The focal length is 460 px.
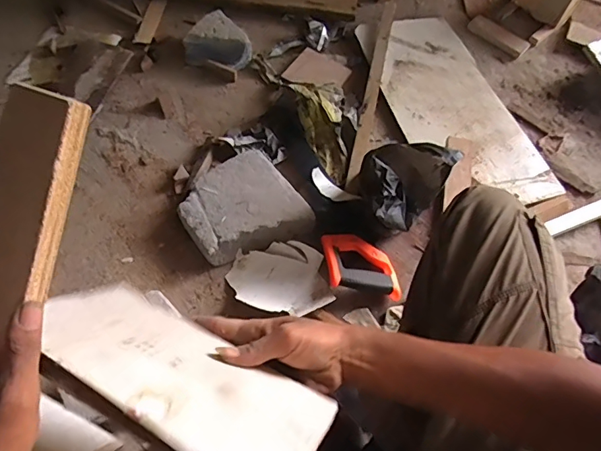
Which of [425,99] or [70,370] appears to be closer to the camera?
[70,370]

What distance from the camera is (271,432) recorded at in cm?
33.5

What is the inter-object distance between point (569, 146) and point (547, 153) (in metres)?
0.052

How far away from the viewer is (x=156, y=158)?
942mm

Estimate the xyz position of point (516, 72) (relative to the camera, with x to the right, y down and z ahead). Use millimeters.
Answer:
(525, -370, 1134)

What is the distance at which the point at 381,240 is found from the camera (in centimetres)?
87.0

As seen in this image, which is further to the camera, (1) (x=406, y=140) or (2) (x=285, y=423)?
(1) (x=406, y=140)

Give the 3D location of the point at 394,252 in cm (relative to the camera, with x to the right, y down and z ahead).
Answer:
(17.5, 5.0, 86.7)

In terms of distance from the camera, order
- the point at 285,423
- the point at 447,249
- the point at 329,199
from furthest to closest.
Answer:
1. the point at 329,199
2. the point at 447,249
3. the point at 285,423

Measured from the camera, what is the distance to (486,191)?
1.912 ft

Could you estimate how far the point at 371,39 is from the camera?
1.097 metres

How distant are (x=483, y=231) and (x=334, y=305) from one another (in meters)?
0.320

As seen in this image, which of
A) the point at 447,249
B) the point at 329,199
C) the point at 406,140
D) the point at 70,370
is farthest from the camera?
the point at 406,140

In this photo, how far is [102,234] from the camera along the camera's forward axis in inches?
33.79

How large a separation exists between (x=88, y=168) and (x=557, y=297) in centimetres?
83.2

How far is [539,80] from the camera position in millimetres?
1118

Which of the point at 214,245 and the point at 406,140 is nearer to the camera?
the point at 214,245

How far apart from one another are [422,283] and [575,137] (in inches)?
27.00

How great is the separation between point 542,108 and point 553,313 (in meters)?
0.754

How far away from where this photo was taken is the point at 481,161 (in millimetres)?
987

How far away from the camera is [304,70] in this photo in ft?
3.496

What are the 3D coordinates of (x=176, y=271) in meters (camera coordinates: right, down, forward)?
(-0.225, 0.083, 0.839)

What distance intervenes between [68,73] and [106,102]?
0.395 ft
